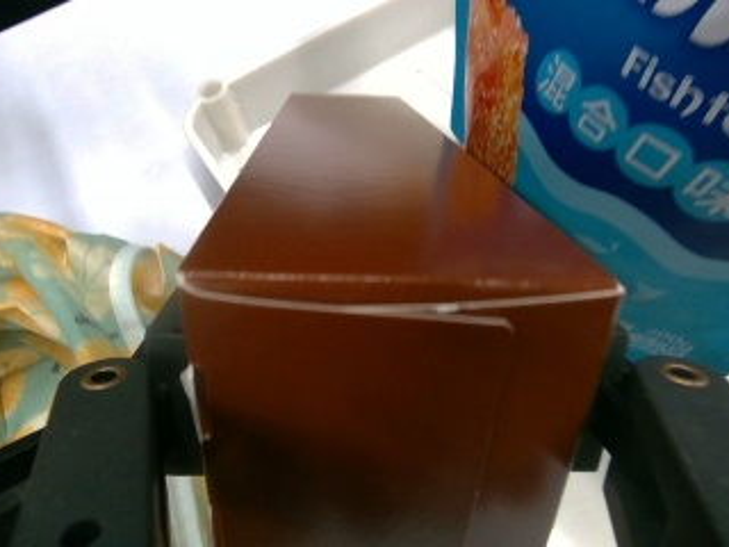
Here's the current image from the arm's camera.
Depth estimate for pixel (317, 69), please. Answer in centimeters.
Approximately 27.7 centimeters.

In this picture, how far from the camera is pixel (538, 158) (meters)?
Roughly 0.144 meters from the viewpoint.

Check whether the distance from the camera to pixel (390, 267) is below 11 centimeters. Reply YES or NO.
YES

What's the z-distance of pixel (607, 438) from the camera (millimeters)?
78 millimeters from the camera.

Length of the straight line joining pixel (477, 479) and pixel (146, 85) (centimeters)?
~33.7 centimeters

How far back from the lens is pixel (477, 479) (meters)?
Depth: 0.075 meters.

